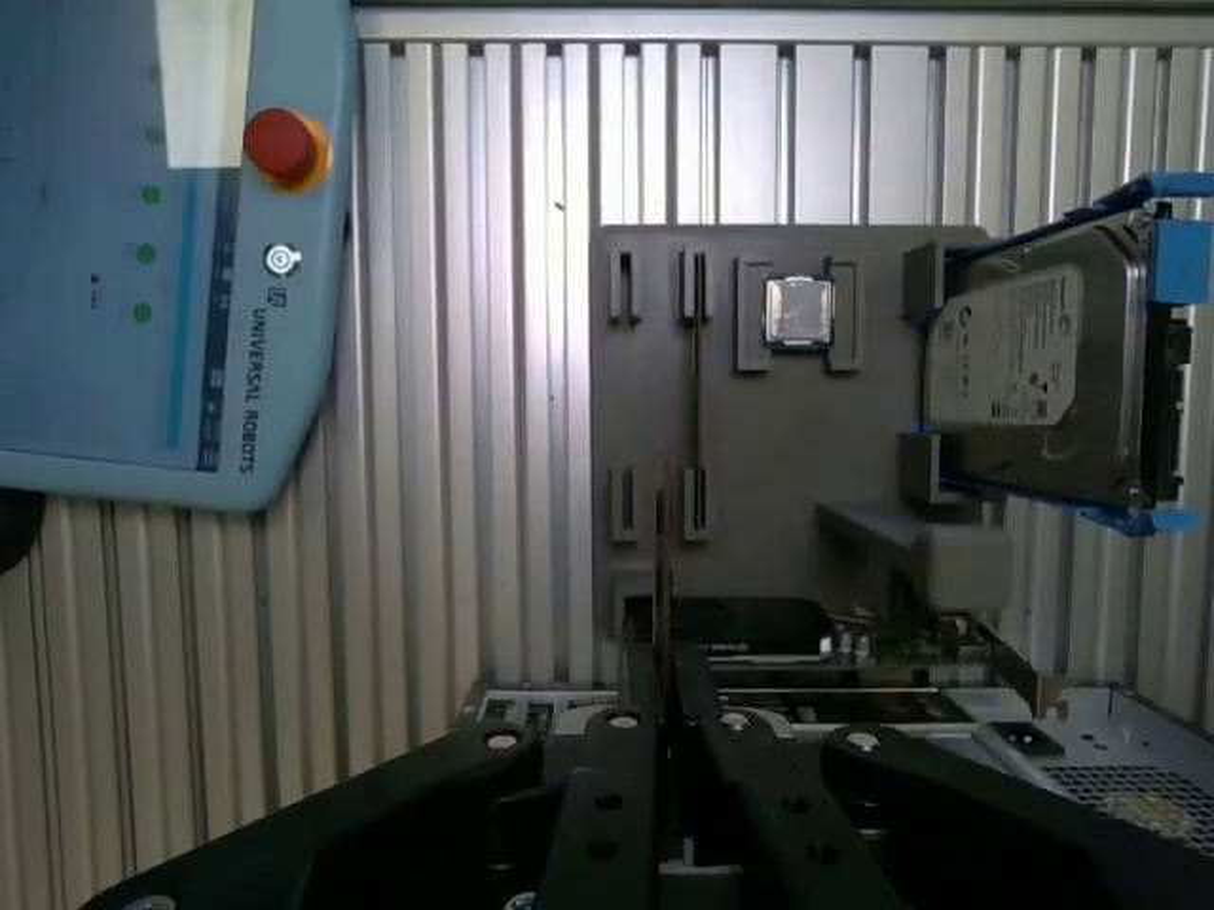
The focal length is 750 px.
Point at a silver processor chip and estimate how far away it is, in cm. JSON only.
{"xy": [799, 309], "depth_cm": 37.3}
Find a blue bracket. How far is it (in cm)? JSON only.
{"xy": [1180, 262], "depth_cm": 23.7}
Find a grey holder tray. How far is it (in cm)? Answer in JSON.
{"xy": [759, 476], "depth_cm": 39.1}
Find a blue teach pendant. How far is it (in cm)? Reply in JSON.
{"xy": [169, 247], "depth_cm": 35.1}
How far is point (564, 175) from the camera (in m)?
0.383
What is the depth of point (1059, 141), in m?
0.387
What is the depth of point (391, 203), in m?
0.380
